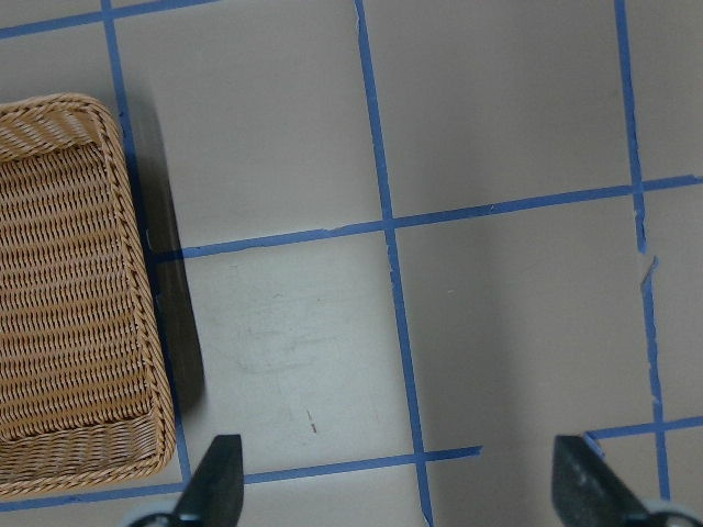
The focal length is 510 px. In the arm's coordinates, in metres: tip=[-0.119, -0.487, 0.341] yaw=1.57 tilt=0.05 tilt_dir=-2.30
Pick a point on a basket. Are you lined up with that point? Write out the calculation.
Basket: pixel (67, 276)
Going straight down, the gripper lands at: (379, 297)
Error right in the picture ≈ -0.304 m
Error up in the picture ≈ 0.024 m
Picture right, in the arm's axes = (cos(yaw), sin(yaw)) = (cos(1.57), sin(1.57)) = (0.001, 1.000)
Picture up, in the arm's axes = (-sin(yaw), cos(yaw)) = (-1.000, 0.001)
Move = error right × picture right + error up × picture up = -0.304 × (0.001, 1.000) + 0.024 × (-1.000, 0.001) = (-0.024, -0.304) m
Target = tip + move = (-0.119, -0.487) + (-0.024, -0.304) = (-0.143, -0.791) m
Distance to move = √((-0.024)² + (-0.304)²) = 0.305 m
Lined up (within 0.02 m)? 0.305 ≥ 0.02, so no
